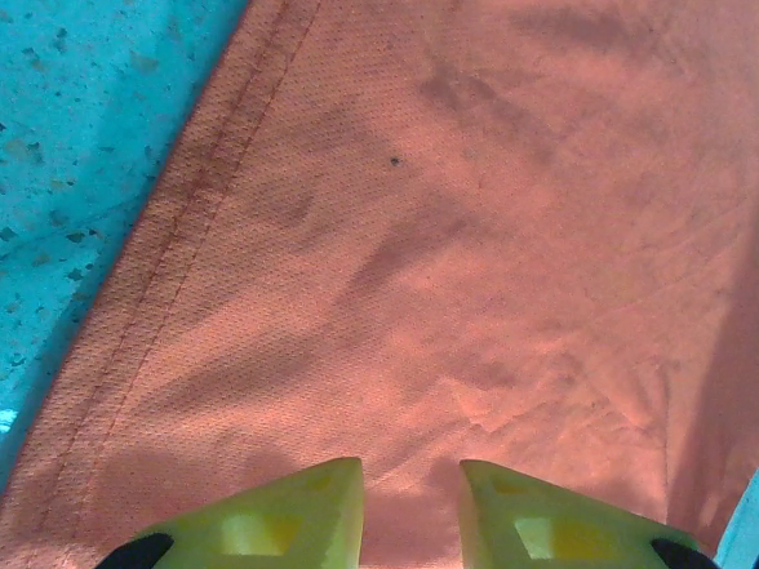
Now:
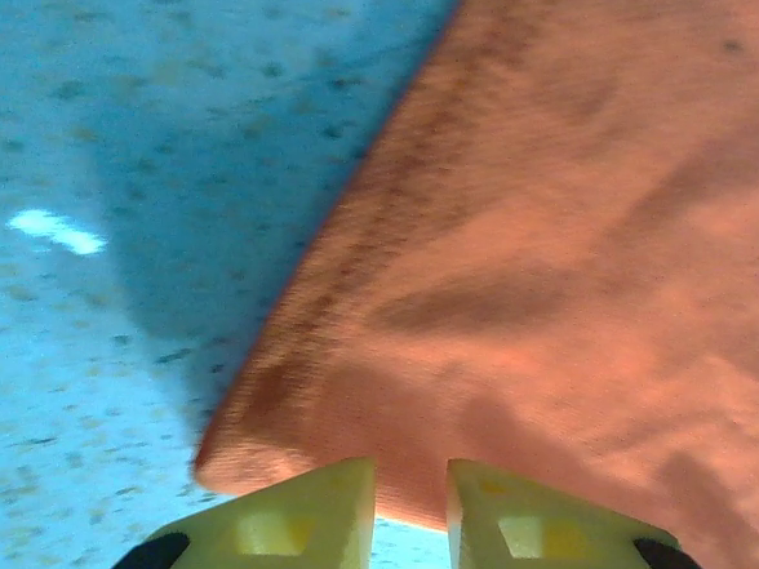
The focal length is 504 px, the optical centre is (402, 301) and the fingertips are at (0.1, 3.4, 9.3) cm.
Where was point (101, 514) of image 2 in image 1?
out of view
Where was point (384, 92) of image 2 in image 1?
[116, 236]
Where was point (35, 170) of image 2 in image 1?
out of view
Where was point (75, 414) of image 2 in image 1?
out of view
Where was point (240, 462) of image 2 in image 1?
out of view
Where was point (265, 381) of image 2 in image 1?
[34, 488]
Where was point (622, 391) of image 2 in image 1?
[380, 421]
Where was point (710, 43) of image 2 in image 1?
[378, 160]
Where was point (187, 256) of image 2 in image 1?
out of view
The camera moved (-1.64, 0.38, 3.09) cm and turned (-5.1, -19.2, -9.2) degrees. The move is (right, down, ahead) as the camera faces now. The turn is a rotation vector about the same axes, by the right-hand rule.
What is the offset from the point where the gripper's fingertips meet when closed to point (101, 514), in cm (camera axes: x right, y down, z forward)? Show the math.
In image 1: out of view, so can't triangulate
Depth ≈ 11.3 cm
Right of the camera ≈ -6.9 cm
Down from the camera ≈ 4.8 cm
From the fingertips = (right, down, depth) - fingertips = (-6.9, 4.8, 11.3) - (0.1, 3.4, 9.3) = (-7.0, 1.4, 2.0) cm
Between the fingers? no
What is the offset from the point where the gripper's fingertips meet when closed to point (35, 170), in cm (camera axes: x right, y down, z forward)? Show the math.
In image 1: out of view, so can't triangulate
Depth ≈ 8.2 cm
Right of the camera = (x - centre x) * depth / focal length = (35 - 402) * 8.2 / 504 = -6.0 cm
Down from the camera = (y - centre y) * depth / focal length = (170 - 301) * 8.2 / 504 = -2.1 cm
From the fingertips = (right, down, depth) - fingertips = (-6.0, -2.1, 8.2) - (0.1, 3.4, 9.3) = (-6.1, -5.5, -1.1) cm
Between the fingers? no
